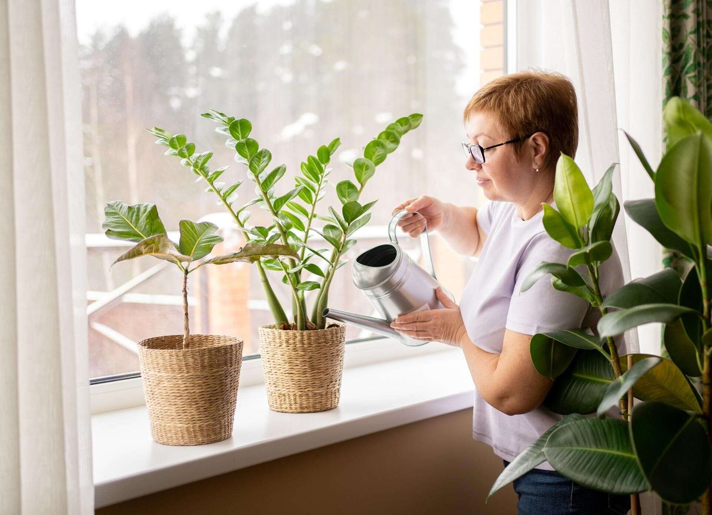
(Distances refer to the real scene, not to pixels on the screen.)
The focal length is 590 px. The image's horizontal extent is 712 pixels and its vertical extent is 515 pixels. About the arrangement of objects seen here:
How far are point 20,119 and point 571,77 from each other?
3.84ft

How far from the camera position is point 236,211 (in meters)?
1.55

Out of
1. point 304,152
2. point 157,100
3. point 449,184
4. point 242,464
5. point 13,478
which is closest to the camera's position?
point 13,478

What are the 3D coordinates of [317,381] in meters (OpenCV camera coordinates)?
(-0.08, 0.25, 1.21)

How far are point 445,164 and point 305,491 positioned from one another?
1215 mm

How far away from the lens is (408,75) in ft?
6.19

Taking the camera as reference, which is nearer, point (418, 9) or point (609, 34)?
point (609, 34)

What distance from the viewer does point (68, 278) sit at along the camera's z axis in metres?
0.78

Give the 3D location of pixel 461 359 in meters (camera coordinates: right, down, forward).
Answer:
(0.32, 0.31, 1.80)

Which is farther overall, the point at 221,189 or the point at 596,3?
the point at 596,3

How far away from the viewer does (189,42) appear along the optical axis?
1.40 metres

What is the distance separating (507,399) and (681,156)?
0.56m

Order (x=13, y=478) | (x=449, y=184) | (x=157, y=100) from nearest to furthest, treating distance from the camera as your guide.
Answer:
(x=13, y=478), (x=157, y=100), (x=449, y=184)

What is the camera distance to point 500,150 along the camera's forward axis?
112 centimetres

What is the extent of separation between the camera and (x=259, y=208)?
1.59 metres

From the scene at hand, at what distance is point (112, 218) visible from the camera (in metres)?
0.94

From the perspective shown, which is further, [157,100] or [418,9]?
[418,9]

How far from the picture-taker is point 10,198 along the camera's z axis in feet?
2.45

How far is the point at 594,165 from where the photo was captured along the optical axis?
4.48ft

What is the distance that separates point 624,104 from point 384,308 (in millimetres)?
979

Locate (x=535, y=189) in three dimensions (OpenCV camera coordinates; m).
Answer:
(0.35, -0.13, 1.15)

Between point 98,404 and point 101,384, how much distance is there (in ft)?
0.14

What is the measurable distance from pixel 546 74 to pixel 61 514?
1.12 meters
